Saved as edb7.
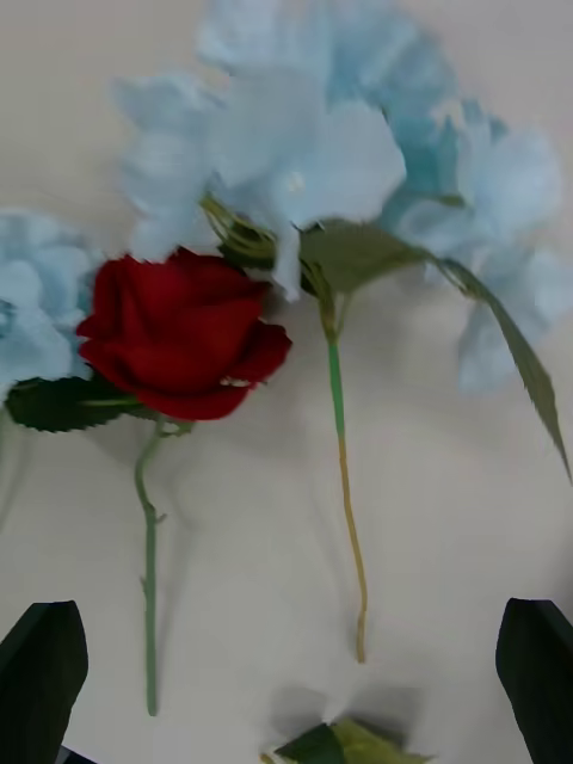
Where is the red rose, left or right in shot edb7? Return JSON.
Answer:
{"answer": "left"}
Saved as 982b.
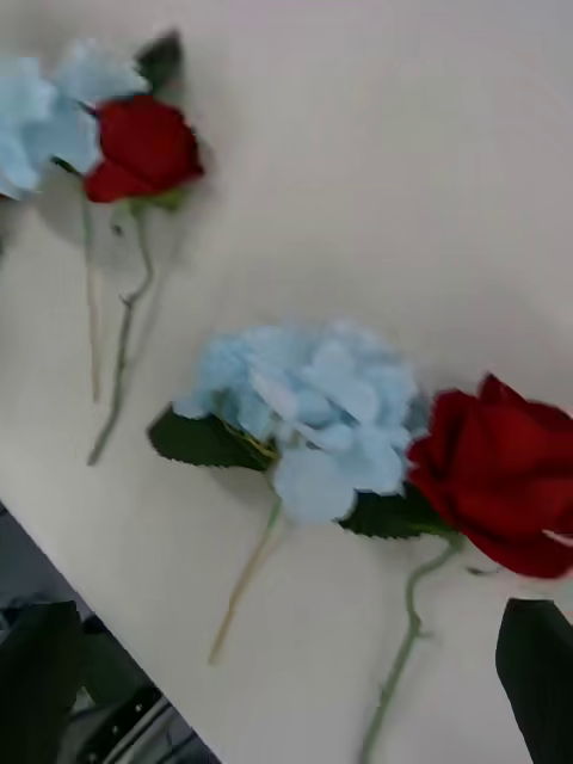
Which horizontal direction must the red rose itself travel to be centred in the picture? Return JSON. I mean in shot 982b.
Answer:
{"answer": "left"}
